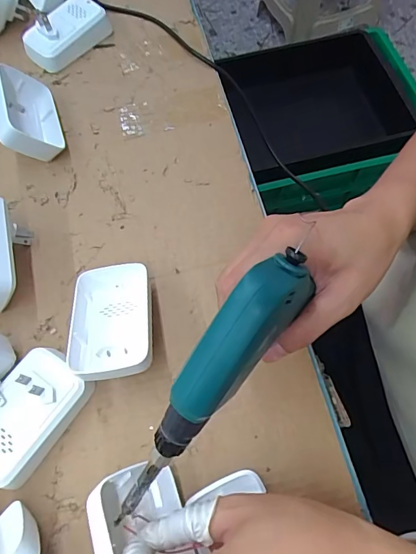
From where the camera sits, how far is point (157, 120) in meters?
0.428

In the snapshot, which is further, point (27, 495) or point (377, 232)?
point (27, 495)

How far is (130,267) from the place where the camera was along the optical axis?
0.349m

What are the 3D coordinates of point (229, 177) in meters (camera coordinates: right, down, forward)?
(0.020, -0.094, 0.400)

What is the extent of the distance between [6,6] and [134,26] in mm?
140

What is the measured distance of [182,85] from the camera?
0.446 m

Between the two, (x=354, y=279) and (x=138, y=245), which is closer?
(x=354, y=279)

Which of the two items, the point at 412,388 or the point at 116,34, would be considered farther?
the point at 116,34

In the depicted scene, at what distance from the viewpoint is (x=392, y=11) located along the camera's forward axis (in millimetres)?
1542

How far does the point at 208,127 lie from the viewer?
42.7 centimetres

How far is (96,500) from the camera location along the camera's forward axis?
260 mm

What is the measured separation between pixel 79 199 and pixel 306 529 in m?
0.319

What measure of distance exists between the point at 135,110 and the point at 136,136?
0.112 ft

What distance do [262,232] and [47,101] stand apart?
302 mm

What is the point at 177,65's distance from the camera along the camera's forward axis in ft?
1.503

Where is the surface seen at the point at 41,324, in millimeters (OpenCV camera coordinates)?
(-139, 40, 357)

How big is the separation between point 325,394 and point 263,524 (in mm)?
118

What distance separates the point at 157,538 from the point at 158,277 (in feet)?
0.626

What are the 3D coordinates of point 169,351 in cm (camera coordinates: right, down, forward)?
(-3.1, 5.9, 33.8)

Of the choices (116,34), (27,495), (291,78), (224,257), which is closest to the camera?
(27,495)

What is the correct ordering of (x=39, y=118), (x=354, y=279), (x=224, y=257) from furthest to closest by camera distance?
(x=39, y=118) → (x=224, y=257) → (x=354, y=279)

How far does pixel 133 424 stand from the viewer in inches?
12.69

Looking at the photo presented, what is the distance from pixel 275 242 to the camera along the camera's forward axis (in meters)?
0.254
